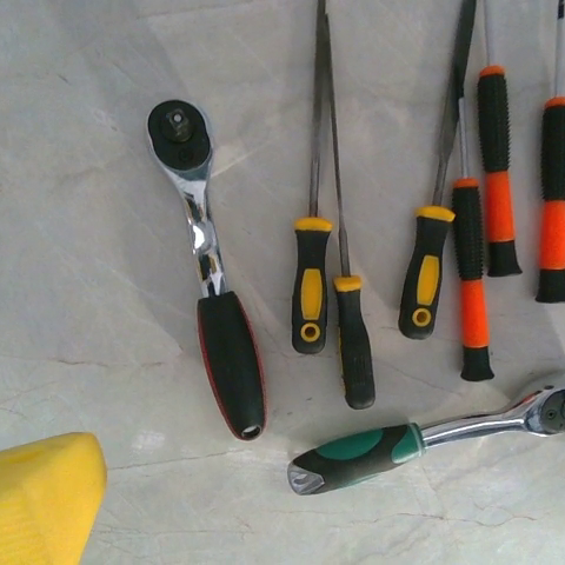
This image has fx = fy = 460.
1. Which horizontal direction in the camera image points from the orange-and-black screwdriver @ (557,112) toward the chrome ratchet wrench @ (178,126): left or right?
Left.
2. Which answer, right or left, is the mistaken side of the gripper where the chrome ratchet wrench @ (178,126) sits in the camera view?
Right.
3. Answer true or false: in the wrist camera view, the gripper is to the left of the orange-and-black screwdriver @ (557,112).
True.
